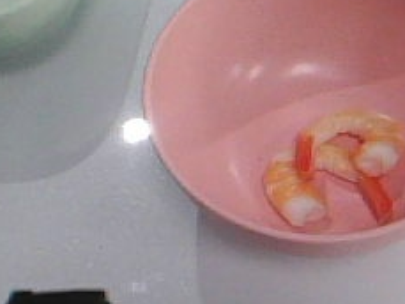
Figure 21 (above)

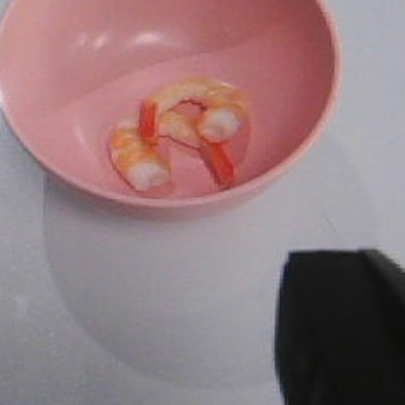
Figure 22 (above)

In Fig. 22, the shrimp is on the left.
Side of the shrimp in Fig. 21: right.
